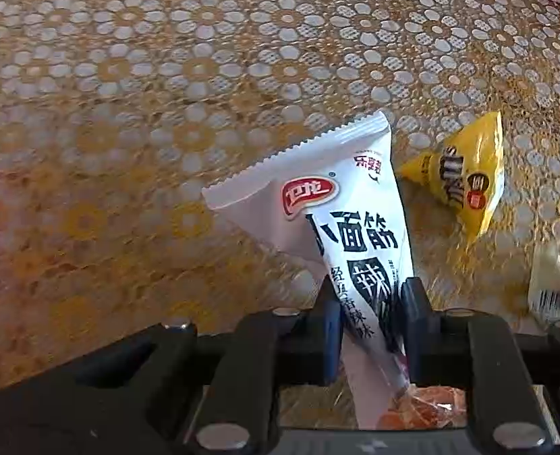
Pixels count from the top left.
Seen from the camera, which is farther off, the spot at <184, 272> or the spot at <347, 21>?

the spot at <347, 21>

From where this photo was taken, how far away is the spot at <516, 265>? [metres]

0.221 m

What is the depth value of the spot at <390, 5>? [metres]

0.304 m

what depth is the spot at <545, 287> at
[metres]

0.195 m

